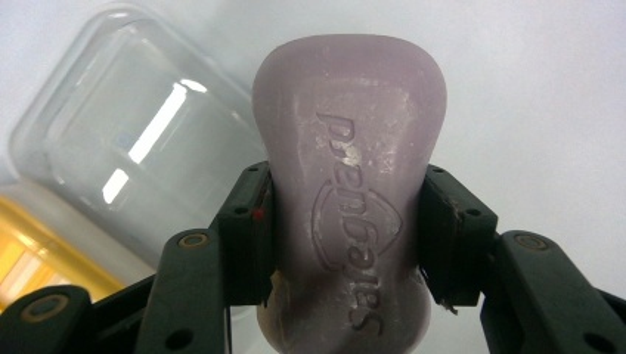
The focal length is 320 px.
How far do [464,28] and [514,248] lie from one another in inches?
4.59

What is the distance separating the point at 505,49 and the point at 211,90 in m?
0.136

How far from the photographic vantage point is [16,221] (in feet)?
0.417

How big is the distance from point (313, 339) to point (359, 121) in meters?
0.050

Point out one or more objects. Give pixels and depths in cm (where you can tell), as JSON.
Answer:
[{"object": "clear lid", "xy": [133, 148]}, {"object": "lilac soap bar", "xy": [352, 183], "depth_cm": 6.9}]

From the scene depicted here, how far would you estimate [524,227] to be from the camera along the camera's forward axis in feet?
0.523

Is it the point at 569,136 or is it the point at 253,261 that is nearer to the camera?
the point at 253,261

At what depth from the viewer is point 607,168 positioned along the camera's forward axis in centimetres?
15.4

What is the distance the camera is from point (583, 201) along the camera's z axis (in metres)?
0.157

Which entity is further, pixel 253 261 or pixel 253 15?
pixel 253 15

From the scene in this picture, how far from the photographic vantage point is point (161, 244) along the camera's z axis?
163 mm

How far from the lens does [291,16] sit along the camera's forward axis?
14.3 centimetres

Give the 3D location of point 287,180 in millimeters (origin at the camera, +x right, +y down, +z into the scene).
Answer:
(-6, 1, 72)

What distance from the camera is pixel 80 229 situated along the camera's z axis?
0.486ft

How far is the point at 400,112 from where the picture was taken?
6.8cm

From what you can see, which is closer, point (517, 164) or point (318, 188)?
point (318, 188)

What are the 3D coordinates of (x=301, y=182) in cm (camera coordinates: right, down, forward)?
(-0.2, 0.1, 7.0)

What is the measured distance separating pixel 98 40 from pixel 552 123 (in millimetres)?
215
